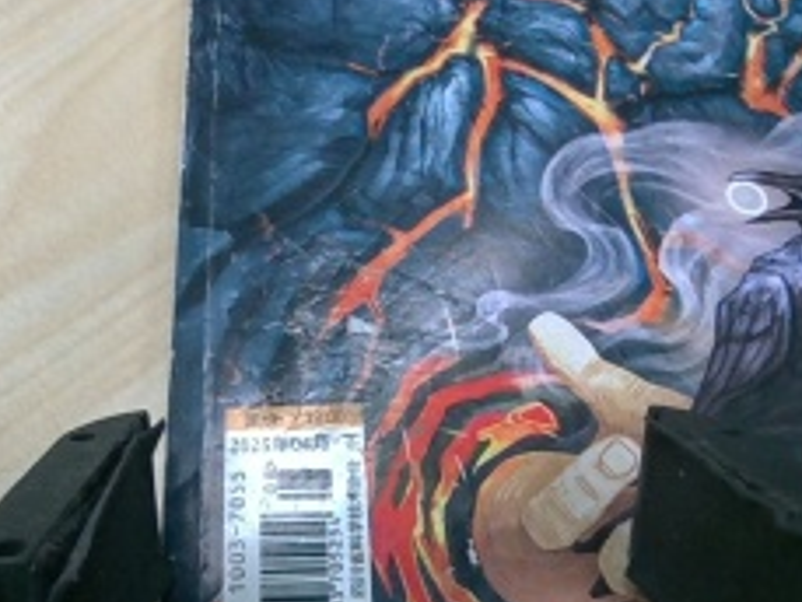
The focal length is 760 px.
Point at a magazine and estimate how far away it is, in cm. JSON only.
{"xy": [579, 250], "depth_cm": 11.4}
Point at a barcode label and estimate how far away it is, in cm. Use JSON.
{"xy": [295, 572], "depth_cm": 9.4}
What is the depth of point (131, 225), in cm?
13.4
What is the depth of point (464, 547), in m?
0.095
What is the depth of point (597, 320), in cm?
10.8
